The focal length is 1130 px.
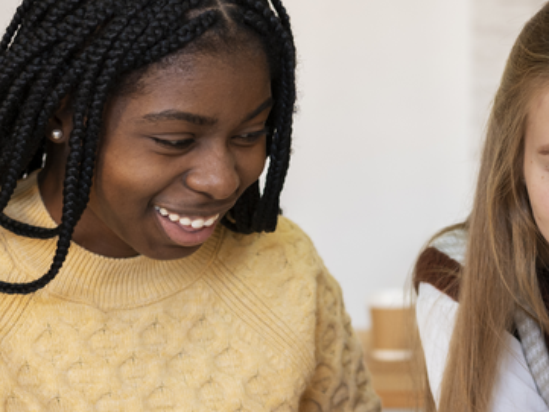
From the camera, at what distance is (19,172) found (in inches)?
43.3

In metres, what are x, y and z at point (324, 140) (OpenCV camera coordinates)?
(0.13, -0.16, 2.85)

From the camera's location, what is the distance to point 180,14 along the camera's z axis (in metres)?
1.02

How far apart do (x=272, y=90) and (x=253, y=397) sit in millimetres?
307

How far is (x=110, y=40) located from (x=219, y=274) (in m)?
0.29

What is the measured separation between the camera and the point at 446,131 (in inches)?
115

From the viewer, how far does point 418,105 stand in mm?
2887

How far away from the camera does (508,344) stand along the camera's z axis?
112 cm

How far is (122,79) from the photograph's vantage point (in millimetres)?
1038

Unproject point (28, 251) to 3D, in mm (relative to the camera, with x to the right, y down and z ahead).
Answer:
(-232, 45, 1137)

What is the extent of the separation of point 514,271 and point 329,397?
25cm

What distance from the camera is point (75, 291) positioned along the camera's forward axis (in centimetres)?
115

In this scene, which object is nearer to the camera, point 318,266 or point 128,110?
point 128,110

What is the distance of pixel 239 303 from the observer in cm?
119

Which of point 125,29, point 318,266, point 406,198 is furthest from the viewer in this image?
point 406,198

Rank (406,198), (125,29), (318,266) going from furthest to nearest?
(406,198)
(318,266)
(125,29)

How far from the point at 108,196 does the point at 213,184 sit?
107mm

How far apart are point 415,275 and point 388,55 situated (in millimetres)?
1689

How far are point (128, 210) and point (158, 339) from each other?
0.51ft

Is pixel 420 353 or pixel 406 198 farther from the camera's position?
pixel 406 198

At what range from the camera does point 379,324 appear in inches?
82.6

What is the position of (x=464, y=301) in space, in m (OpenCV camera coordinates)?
(0.19, 0.10, 1.12)

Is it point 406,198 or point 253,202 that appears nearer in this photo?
point 253,202
